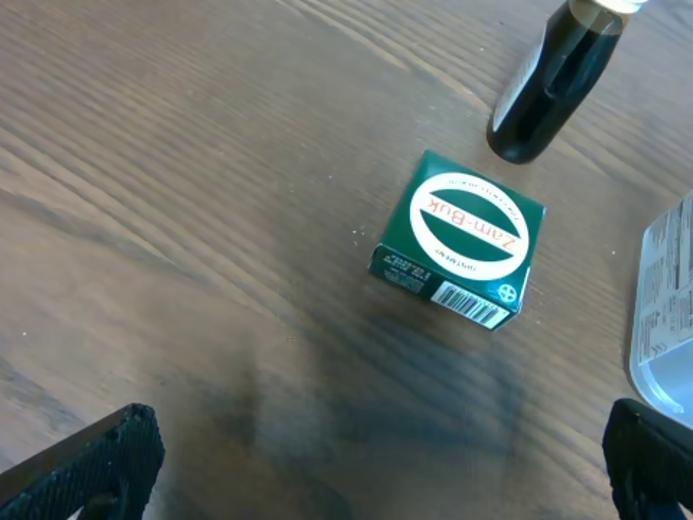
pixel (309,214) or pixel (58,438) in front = pixel (58,438)
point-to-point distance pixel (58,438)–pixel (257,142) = 15.1 centimeters
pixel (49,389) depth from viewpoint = 16.9 centimeters
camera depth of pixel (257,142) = 23.8 centimeters
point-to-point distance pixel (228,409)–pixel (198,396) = 1.2 centimeters
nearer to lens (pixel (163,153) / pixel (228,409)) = pixel (228,409)
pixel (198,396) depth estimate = 17.6 centimeters
